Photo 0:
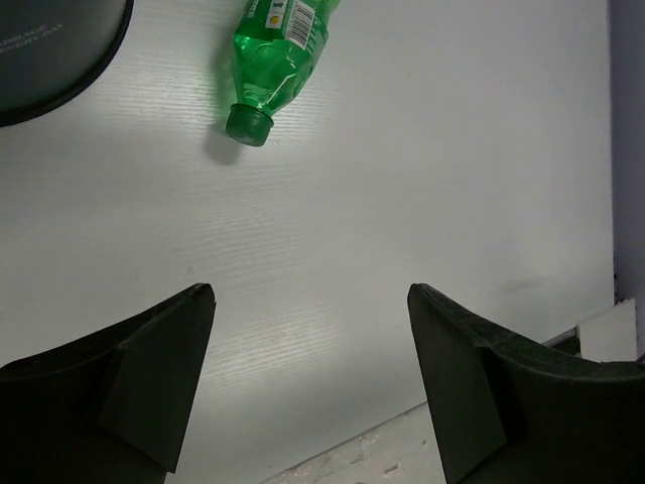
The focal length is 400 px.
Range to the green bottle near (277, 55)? approx. 10.5 in
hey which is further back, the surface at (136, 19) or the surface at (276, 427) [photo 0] the surface at (276, 427)
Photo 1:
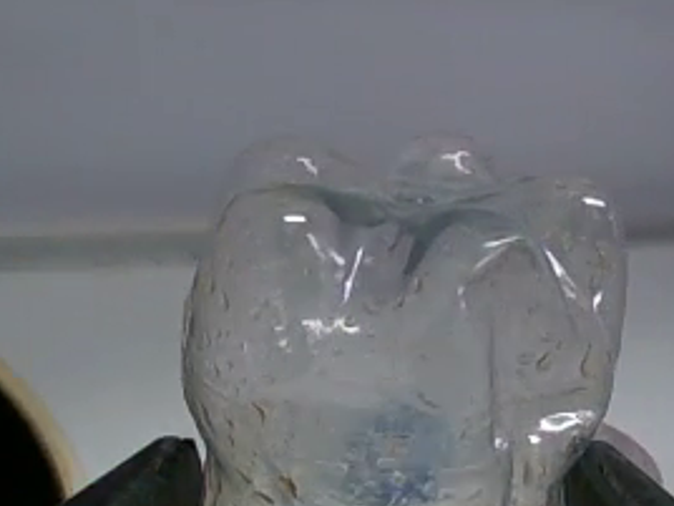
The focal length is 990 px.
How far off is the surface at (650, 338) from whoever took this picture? approx. 33.0 in
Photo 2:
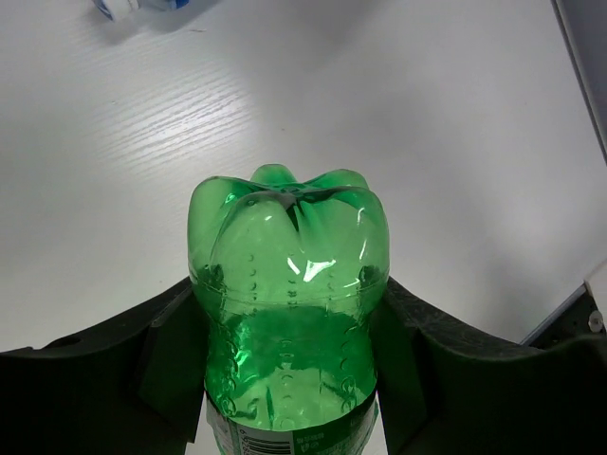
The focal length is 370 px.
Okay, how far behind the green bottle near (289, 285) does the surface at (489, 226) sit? approx. 13.1 in
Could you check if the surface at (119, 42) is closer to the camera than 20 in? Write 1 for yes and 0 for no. 1
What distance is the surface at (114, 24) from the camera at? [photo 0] approx. 9.4 in
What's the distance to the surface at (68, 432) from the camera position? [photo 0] approx. 2.6 in
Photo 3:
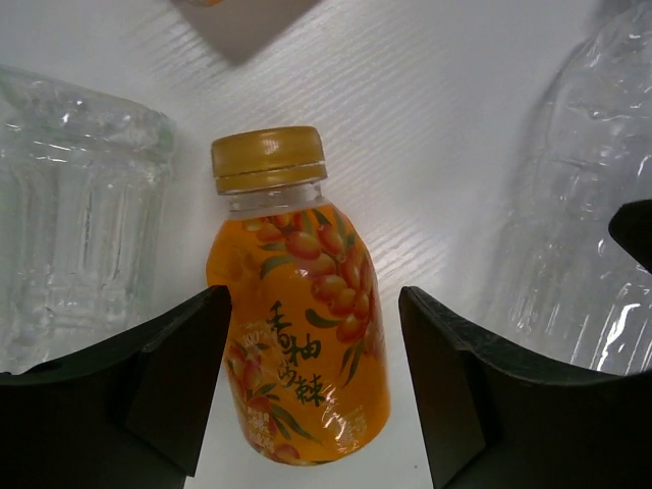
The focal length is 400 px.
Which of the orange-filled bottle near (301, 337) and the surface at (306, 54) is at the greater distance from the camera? the surface at (306, 54)
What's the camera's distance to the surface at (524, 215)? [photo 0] approx. 20.0 in
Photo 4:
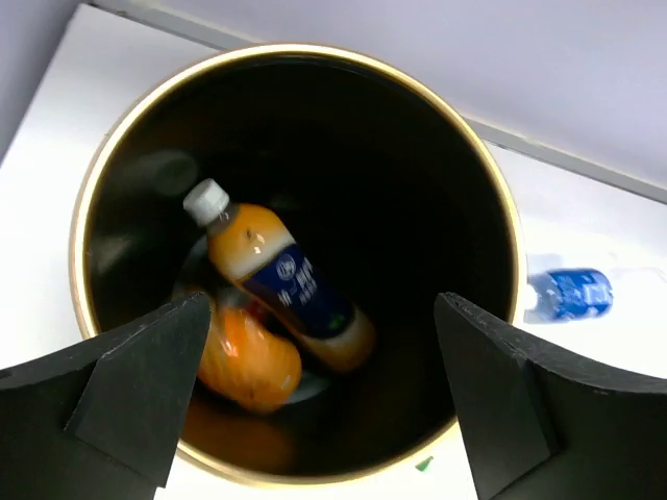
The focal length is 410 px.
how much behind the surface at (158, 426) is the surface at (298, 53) approx. 4.1 in
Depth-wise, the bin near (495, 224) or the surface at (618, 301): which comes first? the bin near (495, 224)
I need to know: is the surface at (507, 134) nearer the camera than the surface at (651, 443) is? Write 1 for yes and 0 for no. 0
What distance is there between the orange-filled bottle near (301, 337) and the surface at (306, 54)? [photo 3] approx. 4.4 in
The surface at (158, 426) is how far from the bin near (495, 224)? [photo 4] approx. 7.7 in
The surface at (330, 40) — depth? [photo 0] approx. 13.7 in
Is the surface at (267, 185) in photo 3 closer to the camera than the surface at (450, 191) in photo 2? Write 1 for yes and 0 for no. 1
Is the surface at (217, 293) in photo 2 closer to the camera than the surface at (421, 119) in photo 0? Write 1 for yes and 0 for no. 1
